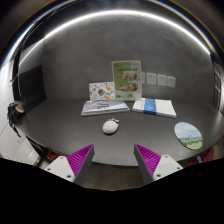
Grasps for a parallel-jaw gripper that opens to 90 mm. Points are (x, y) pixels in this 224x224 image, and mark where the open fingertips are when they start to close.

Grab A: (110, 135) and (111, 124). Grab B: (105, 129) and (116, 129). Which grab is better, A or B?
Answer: A

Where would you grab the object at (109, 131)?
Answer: [[100, 130], [120, 128]]

